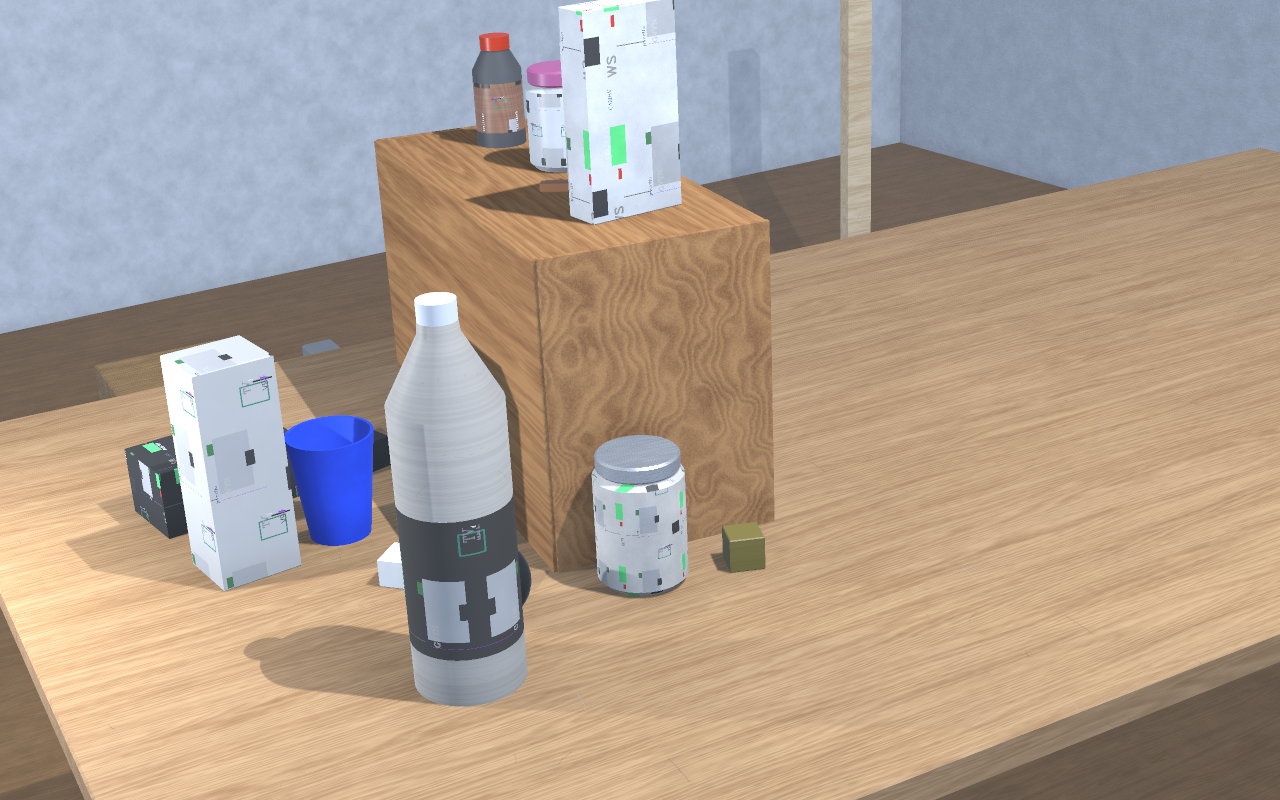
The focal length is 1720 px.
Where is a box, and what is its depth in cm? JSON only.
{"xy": [232, 460], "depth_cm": 145.9}
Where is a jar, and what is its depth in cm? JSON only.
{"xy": [640, 515], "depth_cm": 141.5}
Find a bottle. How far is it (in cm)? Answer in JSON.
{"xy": [455, 515], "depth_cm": 124.2}
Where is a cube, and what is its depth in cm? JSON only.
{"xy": [743, 547], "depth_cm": 147.3}
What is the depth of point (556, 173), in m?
1.641
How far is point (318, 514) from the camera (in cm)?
154.9
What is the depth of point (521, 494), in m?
1.543
